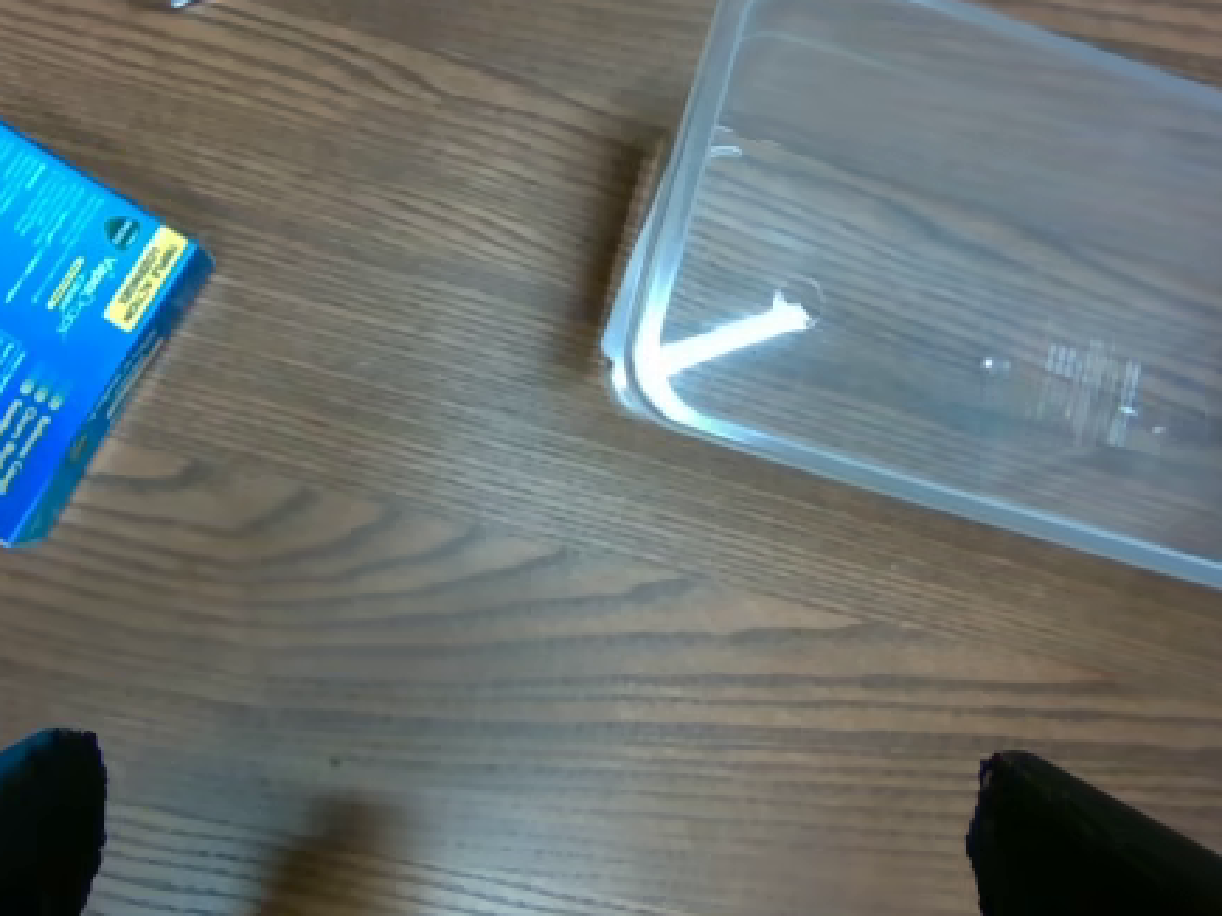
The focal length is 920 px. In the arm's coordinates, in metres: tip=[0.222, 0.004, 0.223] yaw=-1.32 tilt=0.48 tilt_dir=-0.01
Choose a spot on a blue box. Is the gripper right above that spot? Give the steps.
Blue box: at (15, 304)
Going straight down, the gripper lands at: (442, 562)
Offset right in the picture ≈ -0.134 m
Offset up in the picture ≈ 0.082 m
Picture right, in the arm's axes = (cos(yaw), sin(yaw)) = (cos(-1.32), sin(-1.32)) = (0.248, -0.969)
Picture up, in the arm's axes = (-sin(yaw), cos(yaw)) = (0.969, 0.248)
Move = offset right × picture right + offset up × picture up = -0.134 × (0.248, -0.969) + 0.082 × (0.969, 0.248) = (0.046, 0.150) m
New position = tip + move = (0.222, 0.004) + (0.046, 0.150) = (0.268, 0.154) m
Length of the move = √(0.046² + 0.150²) = 0.157 m
Lined up (within 0.02 m)? 0.157 ≥ 0.02, so no
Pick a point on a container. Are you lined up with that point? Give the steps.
Container: at (984, 234)
Going straight down, the gripper lands at: (442, 562)
Offset right in the picture ≈ 0.207 m
Offset up in the picture ≈ 0.127 m
Picture right, in the arm's axes = (cos(yaw), sin(yaw)) = (cos(-1.32), sin(-1.32)) = (0.248, -0.969)
Picture up, in the arm's axes = (-sin(yaw), cos(yaw)) = (0.969, 0.248)
Move = offset right × picture right + offset up × picture up = 0.207 × (0.248, -0.969) + 0.127 × (0.969, 0.248) = (0.174, -0.169) m
New position = tip + move = (0.222, 0.004) + (0.174, -0.169) = (0.396, -0.165) m
Length of the move = √(0.174² + (-0.169)²) = 0.243 m
Lined up (within 0.02 m)? 0.243 ≥ 0.02, so no
